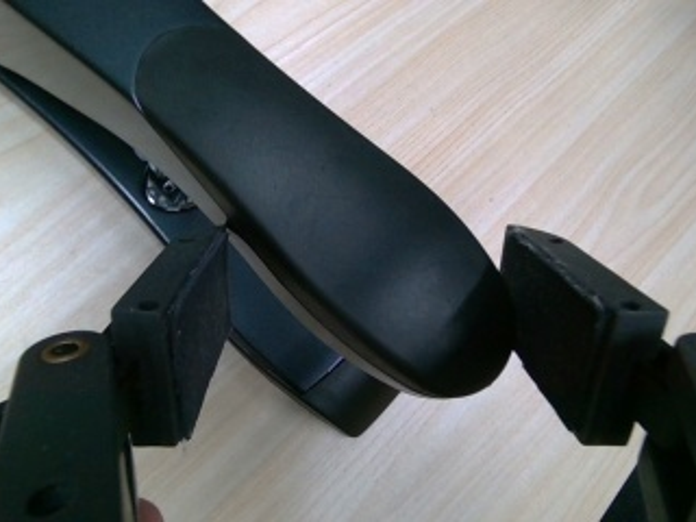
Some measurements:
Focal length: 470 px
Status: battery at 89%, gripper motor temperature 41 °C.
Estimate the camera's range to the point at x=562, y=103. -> Roughly 231 mm.
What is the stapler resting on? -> The stapler is resting on a light wood-grain surface.
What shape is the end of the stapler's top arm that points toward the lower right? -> It is smoothly rounded.
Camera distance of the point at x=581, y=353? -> Roughly 78 mm.
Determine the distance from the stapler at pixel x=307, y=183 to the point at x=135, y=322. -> Roughly 41 mm.
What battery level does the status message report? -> 89%
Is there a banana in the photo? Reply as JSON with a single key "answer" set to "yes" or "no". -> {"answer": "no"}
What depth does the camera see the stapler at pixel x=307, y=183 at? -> Roughly 93 mm.
